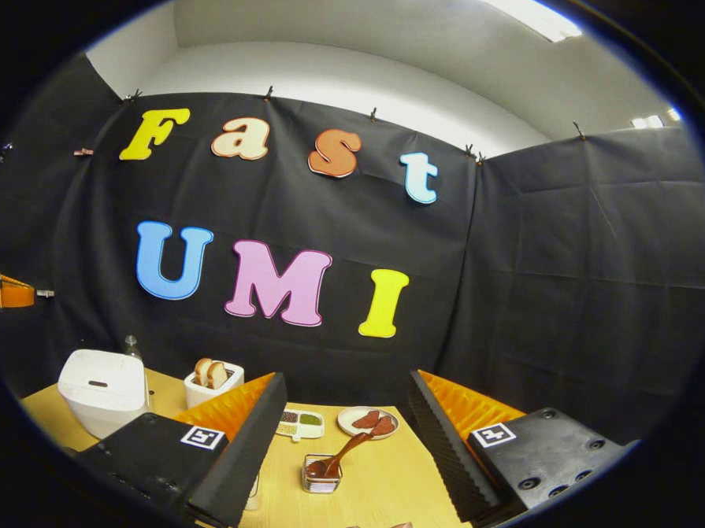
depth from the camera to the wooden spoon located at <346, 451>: 39 centimetres
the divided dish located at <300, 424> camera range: 60 centimetres
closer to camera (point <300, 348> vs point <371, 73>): point <300, 348>
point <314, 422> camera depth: 62 centimetres
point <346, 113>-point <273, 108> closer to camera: point <273, 108>
